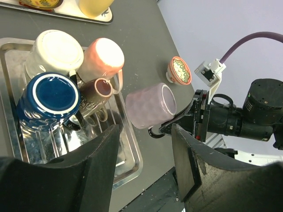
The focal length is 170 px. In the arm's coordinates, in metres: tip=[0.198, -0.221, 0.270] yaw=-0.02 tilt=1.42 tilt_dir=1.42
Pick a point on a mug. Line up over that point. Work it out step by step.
Mug: at (148, 107)
Going straight down, the gripper lands at: (55, 165)
Gap right in the picture ≈ 0.114 m
Gap up in the picture ≈ 0.111 m
Picture right, in the arm's axes = (cos(yaw), sin(yaw)) = (cos(-0.02), sin(-0.02)) = (1.000, -0.020)
Picture up, in the arm's axes = (-sin(yaw), cos(yaw)) = (0.020, 1.000)
Move = gap right × picture right + gap up × picture up = 0.114 × (1.000, -0.020) + 0.111 × (0.020, 1.000) = (0.116, 0.109) m
Goal = tip + move = (0.198, -0.221) + (0.116, 0.109) = (0.314, -0.112) m
Distance to move = √(0.116² + 0.109²) = 0.159 m
Lined up to begin with (within 0.02 m)? 0.159 ≥ 0.02, so no
